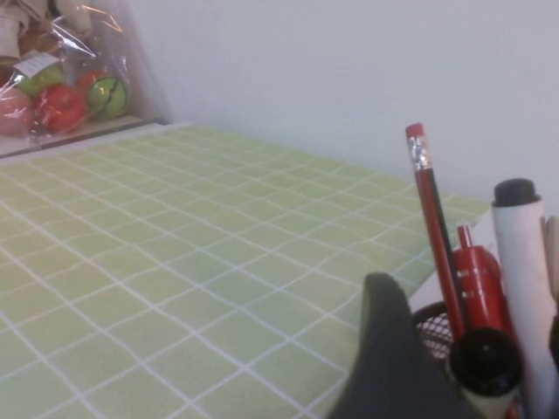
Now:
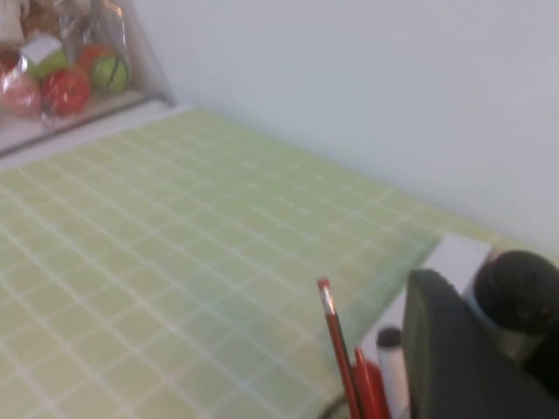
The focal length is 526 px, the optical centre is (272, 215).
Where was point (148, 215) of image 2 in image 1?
[137, 205]
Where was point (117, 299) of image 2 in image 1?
[90, 279]
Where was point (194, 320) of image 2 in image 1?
[184, 299]
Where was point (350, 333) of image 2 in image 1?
hidden
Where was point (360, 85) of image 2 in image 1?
[376, 64]
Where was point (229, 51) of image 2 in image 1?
[232, 55]
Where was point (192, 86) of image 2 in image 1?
[193, 102]
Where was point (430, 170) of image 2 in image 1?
[461, 152]
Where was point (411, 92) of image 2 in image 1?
[436, 61]
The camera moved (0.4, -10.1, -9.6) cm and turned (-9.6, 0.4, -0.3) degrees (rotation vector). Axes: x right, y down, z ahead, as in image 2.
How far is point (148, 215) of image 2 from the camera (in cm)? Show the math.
Same point in image 1: (137, 205)
Lens distortion: small
Corrected for the turn = (137, 205) rotated by (9.6, -0.4, 0.3) degrees = (131, 115)
Parallax in y = 115 - 215 = -100 px
Pixels from centre = 115 - 215 = -100 px
Depth = (focal length · move down - pixels from centre · move ahead) / parallax = (526 · (-10.1) - (-100) · (-9.6)) / (-100) = (-5312.6 - 960) / (-100) = -6272.6 / (-100) = 62.7 cm
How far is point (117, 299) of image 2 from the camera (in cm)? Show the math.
Same point in image 1: (90, 279)
Lens distortion: small
Corrected for the turn = (90, 279) rotated by (9.6, -0.4, 0.3) degrees = (87, 190)
Parallax in y = 190 - 299 = -109 px
Pixels from centre = 190 - 215 = -25 px
Depth = (focal length · move down - pixels from centre · move ahead) / parallax = (526 · (-10.1) - (-25) · (-9.6)) / (-109) = (-5312.6 - 240) / (-109) = -5552.6 / (-109) = 50.9 cm
